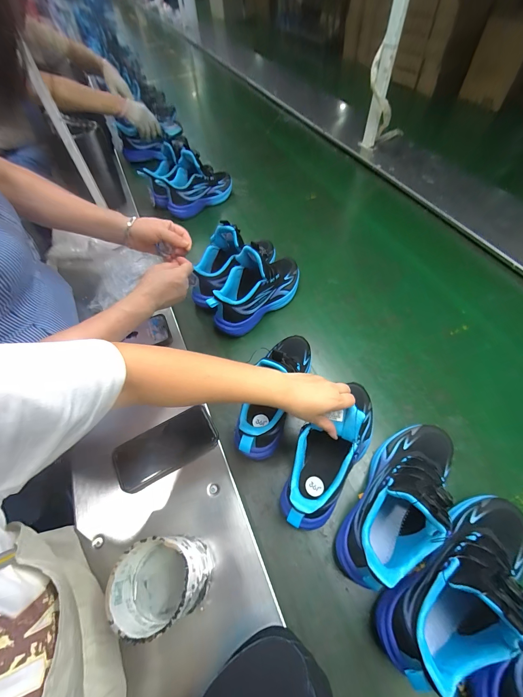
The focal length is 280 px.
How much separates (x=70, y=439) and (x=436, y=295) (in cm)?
73.6

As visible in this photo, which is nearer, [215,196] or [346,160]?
[215,196]

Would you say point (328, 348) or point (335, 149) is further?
point (335, 149)

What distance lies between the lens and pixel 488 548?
1.108ft

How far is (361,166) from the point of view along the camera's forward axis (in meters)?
1.088

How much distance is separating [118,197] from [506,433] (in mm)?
1171

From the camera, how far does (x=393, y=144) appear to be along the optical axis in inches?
43.35

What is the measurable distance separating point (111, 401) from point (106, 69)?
4.947 ft

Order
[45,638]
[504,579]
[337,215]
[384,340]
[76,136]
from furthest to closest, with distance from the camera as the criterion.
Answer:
[337,215]
[76,136]
[384,340]
[504,579]
[45,638]

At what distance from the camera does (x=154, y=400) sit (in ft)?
0.998

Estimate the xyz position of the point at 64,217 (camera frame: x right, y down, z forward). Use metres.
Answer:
(-0.335, -0.224, 0.484)

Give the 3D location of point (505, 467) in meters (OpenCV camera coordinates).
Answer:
(0.395, 0.192, 0.460)

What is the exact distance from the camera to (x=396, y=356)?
56.0cm

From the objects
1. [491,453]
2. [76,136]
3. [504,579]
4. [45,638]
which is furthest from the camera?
[76,136]

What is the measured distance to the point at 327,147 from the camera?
1.150 meters

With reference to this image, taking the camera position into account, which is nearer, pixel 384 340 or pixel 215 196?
pixel 384 340

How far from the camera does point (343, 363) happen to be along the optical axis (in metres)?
0.581

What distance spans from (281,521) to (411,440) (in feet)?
0.770

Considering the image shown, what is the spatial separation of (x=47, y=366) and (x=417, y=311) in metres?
0.642

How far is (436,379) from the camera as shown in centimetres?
53.1

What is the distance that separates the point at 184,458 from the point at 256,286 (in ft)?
1.102

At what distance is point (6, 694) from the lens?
0.149 metres

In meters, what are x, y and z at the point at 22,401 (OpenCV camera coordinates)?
(-0.166, 0.037, 0.198)
